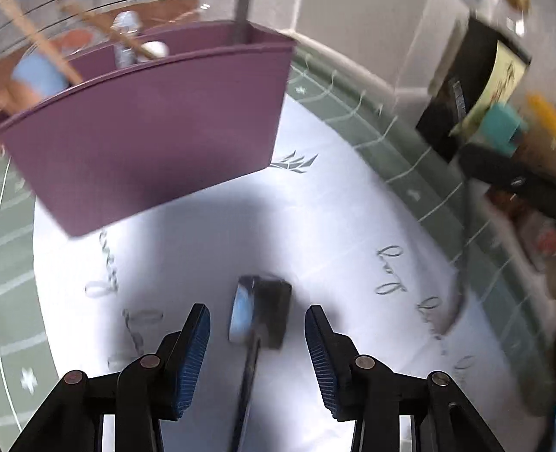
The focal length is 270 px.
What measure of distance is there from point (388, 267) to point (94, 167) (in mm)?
206

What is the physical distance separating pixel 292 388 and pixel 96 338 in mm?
120

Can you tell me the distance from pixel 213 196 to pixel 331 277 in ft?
0.338

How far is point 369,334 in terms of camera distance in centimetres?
15.3

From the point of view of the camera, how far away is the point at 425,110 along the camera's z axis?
292 mm

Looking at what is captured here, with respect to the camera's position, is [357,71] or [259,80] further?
[357,71]

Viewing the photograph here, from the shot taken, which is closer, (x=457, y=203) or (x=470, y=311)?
(x=470, y=311)

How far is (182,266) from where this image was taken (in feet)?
0.519

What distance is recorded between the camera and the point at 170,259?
15.9 centimetres

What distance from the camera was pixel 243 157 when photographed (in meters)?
0.191

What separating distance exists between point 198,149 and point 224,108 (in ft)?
0.103

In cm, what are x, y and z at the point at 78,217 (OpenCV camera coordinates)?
(-13.1, -0.8, 14.0)

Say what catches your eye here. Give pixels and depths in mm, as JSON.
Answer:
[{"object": "dark metal utensil", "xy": [255, 317], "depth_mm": 144}, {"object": "purple utensil holder", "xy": [152, 136], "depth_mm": 132}]

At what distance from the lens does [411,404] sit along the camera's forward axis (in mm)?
61

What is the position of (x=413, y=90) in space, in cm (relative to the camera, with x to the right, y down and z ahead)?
(16.8, -16.7, 26.3)

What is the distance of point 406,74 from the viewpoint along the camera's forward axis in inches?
9.34

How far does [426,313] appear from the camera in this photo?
0.166 metres

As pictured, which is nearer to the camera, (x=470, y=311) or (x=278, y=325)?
(x=278, y=325)
